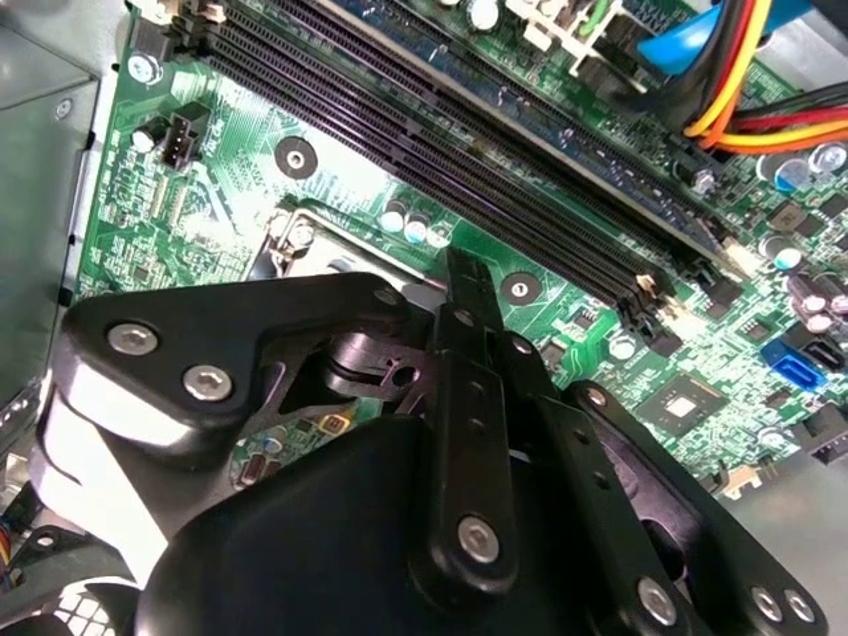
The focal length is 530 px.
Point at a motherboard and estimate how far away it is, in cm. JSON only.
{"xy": [298, 138], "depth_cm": 14.1}
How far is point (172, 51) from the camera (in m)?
0.114
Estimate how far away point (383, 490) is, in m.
0.073
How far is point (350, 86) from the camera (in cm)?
12.8
